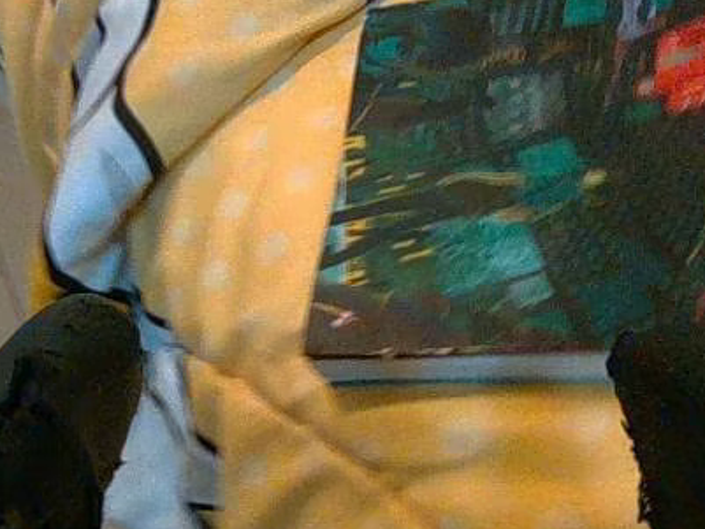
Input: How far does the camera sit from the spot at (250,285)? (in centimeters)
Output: Depth: 23.0 cm.
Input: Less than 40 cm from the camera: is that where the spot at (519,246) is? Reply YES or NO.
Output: YES
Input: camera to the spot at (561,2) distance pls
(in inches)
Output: That's 9.3 in.
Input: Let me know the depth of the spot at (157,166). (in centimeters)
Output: Maybe 26.7 cm.
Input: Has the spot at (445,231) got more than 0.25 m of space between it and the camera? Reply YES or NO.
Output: NO
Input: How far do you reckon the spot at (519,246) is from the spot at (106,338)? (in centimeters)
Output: Close to 12.2 cm.
